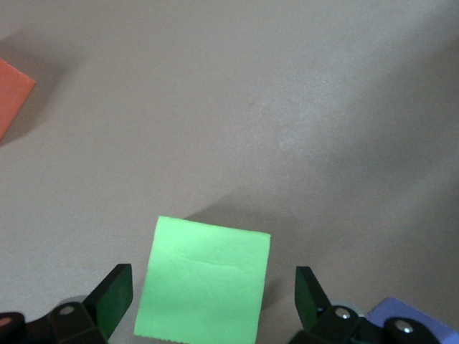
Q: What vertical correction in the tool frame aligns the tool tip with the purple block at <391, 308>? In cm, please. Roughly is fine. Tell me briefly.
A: 3 cm down in the tool frame.
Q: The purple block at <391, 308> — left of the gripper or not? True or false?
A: False
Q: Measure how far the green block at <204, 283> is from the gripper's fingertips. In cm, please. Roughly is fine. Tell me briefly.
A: 3 cm from the fingertips.
